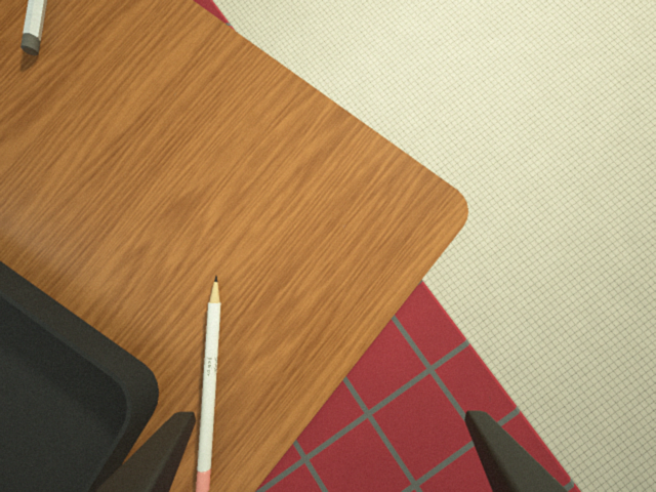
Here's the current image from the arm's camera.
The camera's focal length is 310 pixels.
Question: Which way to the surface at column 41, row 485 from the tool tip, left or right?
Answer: left

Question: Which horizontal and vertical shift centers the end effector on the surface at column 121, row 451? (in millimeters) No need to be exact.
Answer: 120 left; 78 down

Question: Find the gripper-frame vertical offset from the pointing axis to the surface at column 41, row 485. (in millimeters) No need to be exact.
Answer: 107 down

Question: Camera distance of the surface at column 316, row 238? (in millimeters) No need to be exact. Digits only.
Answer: 200

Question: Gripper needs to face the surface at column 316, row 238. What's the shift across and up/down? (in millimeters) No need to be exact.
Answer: 9 left; 29 up

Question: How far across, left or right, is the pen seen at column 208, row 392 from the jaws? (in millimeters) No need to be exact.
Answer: 72 left

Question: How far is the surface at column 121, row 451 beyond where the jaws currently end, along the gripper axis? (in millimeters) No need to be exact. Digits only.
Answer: 40

